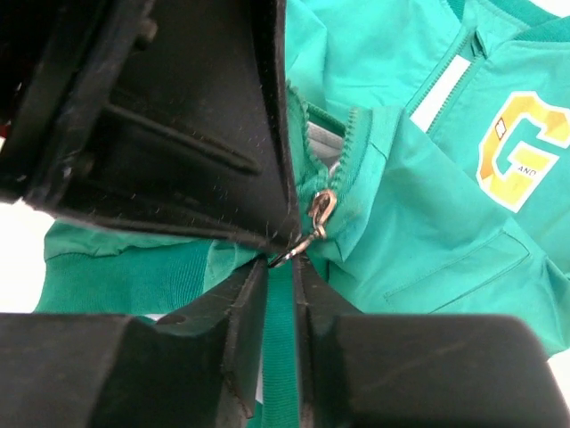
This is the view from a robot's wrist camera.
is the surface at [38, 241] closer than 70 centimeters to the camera yes
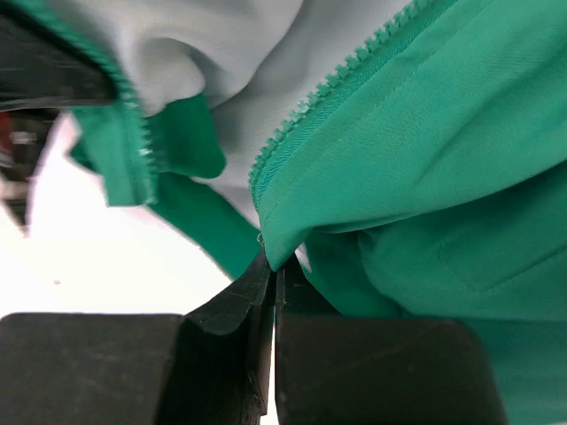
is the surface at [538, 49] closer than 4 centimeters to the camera no
